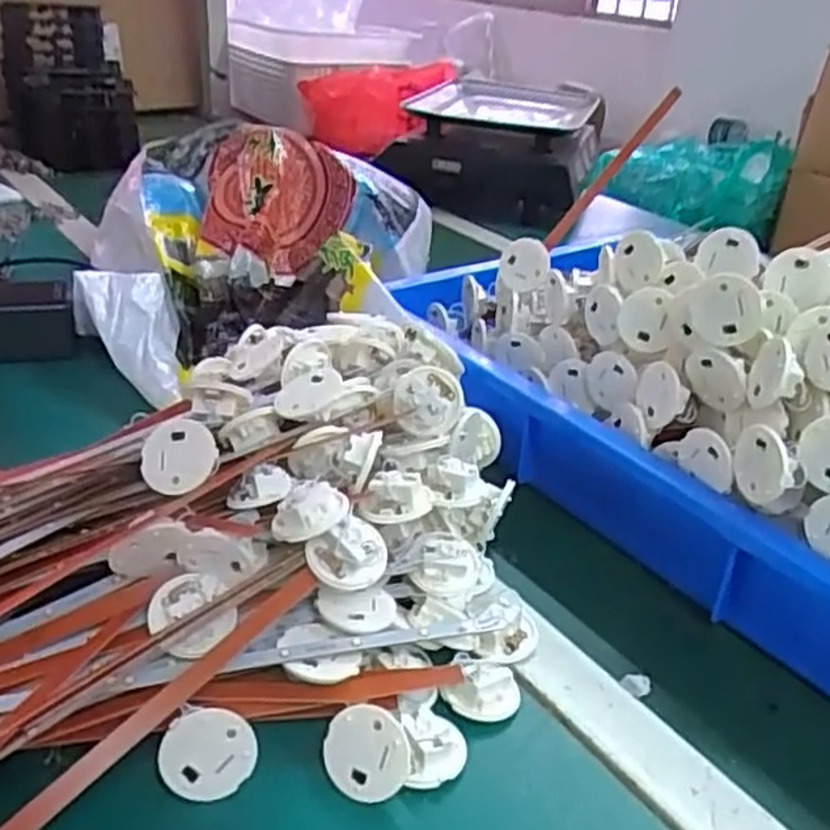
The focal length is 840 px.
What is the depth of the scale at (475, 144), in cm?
124.4
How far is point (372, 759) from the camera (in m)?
0.35
